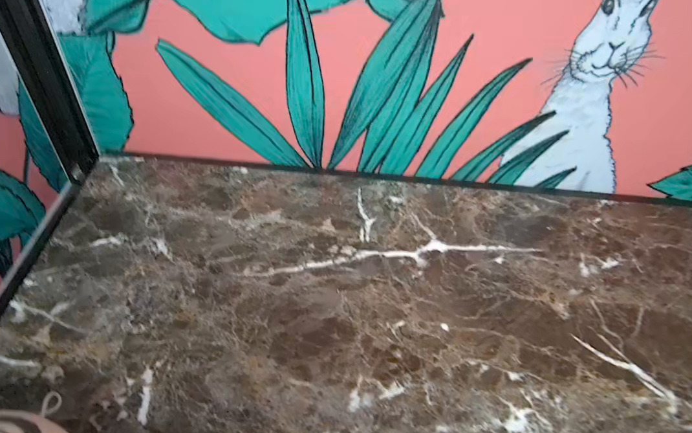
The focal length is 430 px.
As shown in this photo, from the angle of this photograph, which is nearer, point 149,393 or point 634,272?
point 149,393

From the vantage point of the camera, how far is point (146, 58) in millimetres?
438

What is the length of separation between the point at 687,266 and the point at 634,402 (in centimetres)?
17.1

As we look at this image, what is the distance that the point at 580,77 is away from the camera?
1.482ft

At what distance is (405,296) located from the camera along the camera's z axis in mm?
373

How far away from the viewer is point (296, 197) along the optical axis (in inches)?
17.63

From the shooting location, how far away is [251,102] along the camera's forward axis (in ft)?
1.530

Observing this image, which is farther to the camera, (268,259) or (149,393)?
(268,259)

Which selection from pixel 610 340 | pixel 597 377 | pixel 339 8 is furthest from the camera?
pixel 339 8

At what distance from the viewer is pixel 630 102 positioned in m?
0.466

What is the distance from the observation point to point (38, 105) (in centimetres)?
43.7

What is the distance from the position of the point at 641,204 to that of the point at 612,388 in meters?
0.232

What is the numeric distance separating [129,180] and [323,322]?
0.253 meters

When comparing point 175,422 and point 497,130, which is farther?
point 497,130

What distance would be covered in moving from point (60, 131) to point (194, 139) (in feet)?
0.450

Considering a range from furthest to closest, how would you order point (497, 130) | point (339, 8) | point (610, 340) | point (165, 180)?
point (497, 130), point (165, 180), point (339, 8), point (610, 340)

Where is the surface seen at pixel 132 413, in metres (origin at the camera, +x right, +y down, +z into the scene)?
(-0.148, 0.128, 0.282)

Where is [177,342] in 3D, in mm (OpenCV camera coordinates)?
(-131, 91, 323)

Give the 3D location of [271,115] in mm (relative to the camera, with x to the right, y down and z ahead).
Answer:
(-82, -99, 476)

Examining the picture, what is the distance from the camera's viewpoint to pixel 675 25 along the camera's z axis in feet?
1.387

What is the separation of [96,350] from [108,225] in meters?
0.128

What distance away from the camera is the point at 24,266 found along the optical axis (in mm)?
410

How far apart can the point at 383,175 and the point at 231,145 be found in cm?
17.5
